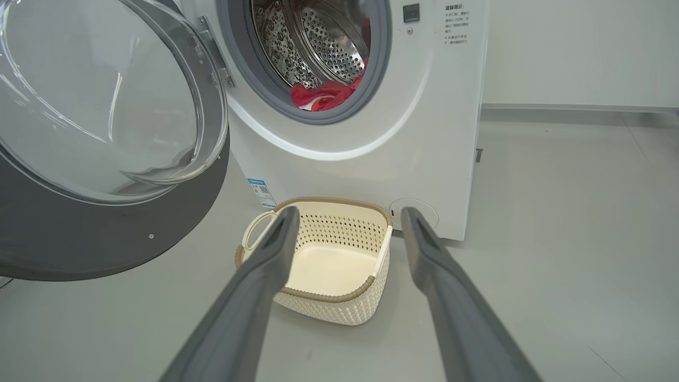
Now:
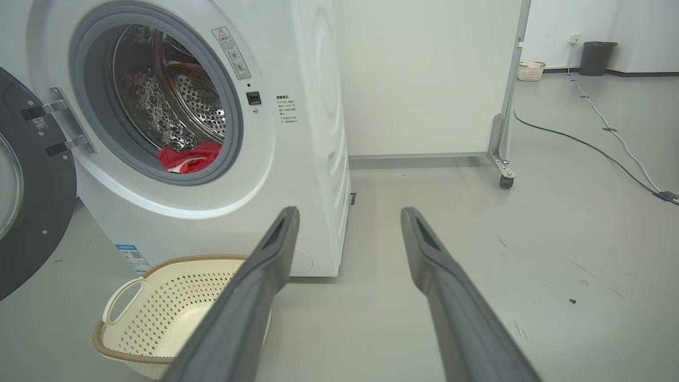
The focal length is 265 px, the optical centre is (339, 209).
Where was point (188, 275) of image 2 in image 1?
[310, 215]
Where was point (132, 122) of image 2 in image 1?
[268, 57]
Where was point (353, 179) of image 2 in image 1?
[482, 132]
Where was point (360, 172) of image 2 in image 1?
[492, 125]
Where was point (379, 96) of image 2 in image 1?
[535, 25]
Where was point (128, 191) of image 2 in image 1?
[261, 128]
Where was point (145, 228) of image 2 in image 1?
[273, 167]
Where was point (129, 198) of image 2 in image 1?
[263, 135]
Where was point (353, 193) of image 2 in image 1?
[479, 149]
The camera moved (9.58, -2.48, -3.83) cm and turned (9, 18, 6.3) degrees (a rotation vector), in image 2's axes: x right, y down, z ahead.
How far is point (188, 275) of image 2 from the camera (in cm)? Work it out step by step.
Match in image 1: (310, 215)
Lens distortion: small
With the camera's turn undone = (310, 215) rotated by (-9, -18, -6.3) degrees = (222, 268)
Parallax in x = 222 - 188 = 34 px
Pixels from centre = 222 - 339 = -117 px
Depth = (focal length * move right - pixels from centre * move ahead) / parallax = (265 * 9.58 - (-117) * (-3.83)) / 34 = (2538.7 - 448.11) / 34 = 2090.59 / 34 = 61.5 cm
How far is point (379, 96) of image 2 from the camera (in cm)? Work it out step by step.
Match in image 1: (535, 25)
Lens distortion: too large to triangulate
Depth by eye: about 97.1 cm
